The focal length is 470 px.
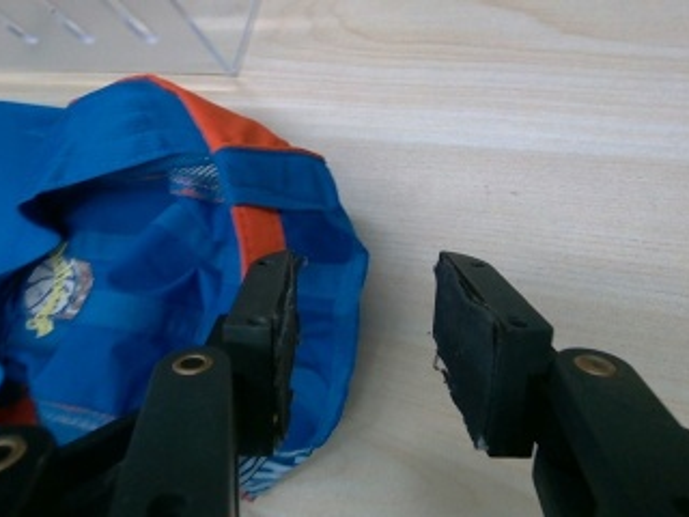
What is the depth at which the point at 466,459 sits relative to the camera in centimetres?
15.9

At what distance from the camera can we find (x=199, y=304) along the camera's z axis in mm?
176

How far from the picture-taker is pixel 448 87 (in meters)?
0.197

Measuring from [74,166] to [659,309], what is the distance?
8.53 inches

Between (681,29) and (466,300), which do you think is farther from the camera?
(681,29)

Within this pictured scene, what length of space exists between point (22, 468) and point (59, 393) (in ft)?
0.403

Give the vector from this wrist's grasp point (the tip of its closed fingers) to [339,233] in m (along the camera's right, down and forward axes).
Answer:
(-0.006, -0.014, 0.032)

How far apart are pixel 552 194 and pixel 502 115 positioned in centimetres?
3.8

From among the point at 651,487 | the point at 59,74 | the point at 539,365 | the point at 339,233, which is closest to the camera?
the point at 651,487

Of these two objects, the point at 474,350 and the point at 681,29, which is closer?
the point at 474,350

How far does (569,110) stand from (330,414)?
0.143 meters

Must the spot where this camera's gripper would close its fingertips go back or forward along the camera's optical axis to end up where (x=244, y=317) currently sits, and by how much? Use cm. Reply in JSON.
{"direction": "back", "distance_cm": 3.8}

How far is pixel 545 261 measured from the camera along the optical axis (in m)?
0.169

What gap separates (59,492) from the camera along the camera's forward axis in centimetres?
5.6

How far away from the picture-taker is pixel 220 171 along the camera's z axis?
0.402 feet

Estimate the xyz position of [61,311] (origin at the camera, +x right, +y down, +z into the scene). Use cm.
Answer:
(-11.8, 2.2, 18.9)

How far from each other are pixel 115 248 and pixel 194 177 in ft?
0.152

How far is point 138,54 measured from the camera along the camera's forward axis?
22.8 cm

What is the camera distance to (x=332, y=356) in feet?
0.479

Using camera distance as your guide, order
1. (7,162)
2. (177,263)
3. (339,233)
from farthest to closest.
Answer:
(7,162) > (177,263) > (339,233)

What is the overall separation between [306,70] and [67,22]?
11.5cm

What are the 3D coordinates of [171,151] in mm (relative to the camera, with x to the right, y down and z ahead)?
(-67, -41, 177)

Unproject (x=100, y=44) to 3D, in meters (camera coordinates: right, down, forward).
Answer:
(-0.121, -0.106, 0.225)

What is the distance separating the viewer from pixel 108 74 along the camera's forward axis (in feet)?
0.830

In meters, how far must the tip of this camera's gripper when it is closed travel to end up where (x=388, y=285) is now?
0.070

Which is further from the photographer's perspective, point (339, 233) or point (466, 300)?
point (339, 233)

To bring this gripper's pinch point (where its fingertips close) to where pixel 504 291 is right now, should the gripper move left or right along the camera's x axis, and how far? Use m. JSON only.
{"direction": "right", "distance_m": 0.024}
